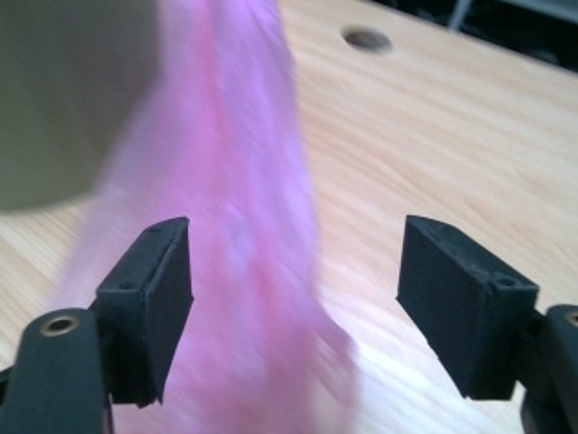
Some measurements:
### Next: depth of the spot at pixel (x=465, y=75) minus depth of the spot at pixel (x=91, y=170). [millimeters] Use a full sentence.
The depth of the spot at pixel (x=465, y=75) exceeds that of the spot at pixel (x=91, y=170) by 145 millimetres.

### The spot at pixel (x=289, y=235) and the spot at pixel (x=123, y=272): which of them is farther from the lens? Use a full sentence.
Between the spot at pixel (x=289, y=235) and the spot at pixel (x=123, y=272), the more distant from the lens is the spot at pixel (x=289, y=235).

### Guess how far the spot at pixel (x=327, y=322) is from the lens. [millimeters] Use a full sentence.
The distance from the camera to the spot at pixel (x=327, y=322) is 191 millimetres.

